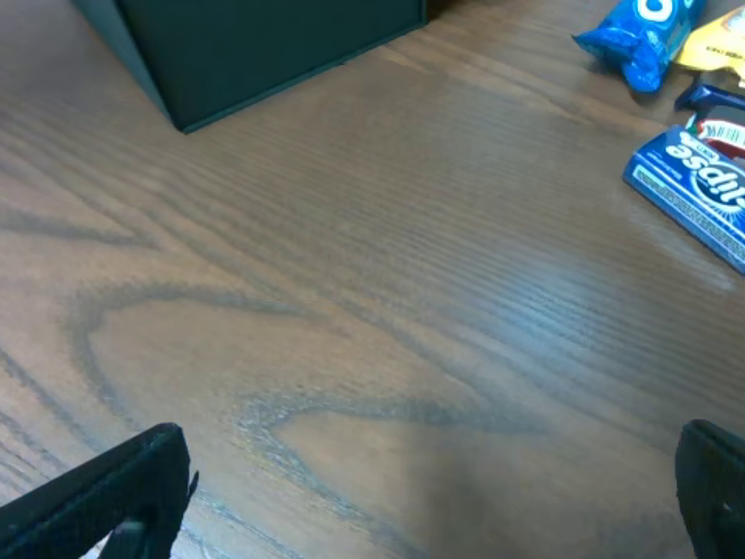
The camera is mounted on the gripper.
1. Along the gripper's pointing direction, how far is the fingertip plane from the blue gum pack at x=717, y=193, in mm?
157 millimeters.
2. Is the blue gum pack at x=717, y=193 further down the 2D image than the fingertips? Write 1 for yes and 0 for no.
0.
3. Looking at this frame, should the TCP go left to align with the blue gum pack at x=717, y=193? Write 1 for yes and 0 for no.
0
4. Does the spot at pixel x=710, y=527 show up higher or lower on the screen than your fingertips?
Lower.
